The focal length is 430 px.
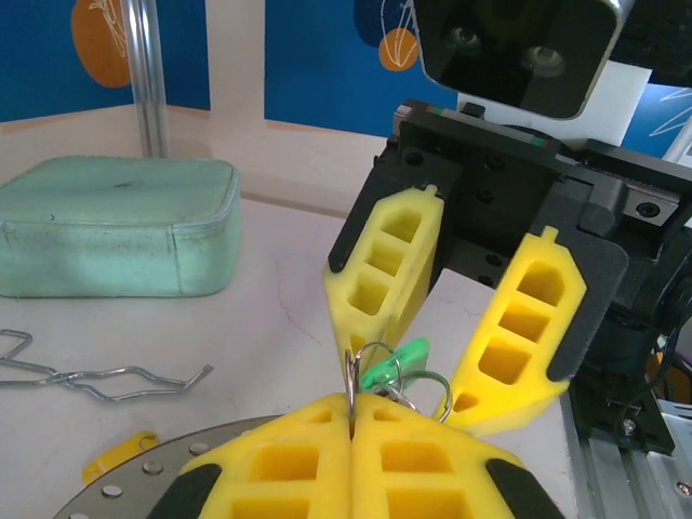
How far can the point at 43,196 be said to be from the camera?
1.485 ft

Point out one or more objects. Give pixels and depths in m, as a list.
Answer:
- mint green pouch [114,222]: 0.427 m

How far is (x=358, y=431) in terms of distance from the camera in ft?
0.240

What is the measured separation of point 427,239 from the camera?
0.129m

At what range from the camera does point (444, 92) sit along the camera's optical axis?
2.148 ft

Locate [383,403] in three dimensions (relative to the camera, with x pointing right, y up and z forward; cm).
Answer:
(0.7, -2.8, 8.3)

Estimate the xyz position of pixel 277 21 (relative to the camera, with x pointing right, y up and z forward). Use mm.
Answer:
(-114, 389, 691)

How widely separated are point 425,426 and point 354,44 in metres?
0.699

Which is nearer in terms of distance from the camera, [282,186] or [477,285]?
[477,285]

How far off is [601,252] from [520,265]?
22 millimetres

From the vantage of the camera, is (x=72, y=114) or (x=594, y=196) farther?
(x=72, y=114)

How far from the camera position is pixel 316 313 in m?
0.464

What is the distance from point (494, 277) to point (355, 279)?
0.070m

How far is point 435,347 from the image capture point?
0.427m

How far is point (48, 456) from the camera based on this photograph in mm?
287

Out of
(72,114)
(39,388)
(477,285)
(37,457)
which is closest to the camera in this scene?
(37,457)

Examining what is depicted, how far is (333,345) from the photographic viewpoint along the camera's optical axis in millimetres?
418

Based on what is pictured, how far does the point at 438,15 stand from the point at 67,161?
610mm
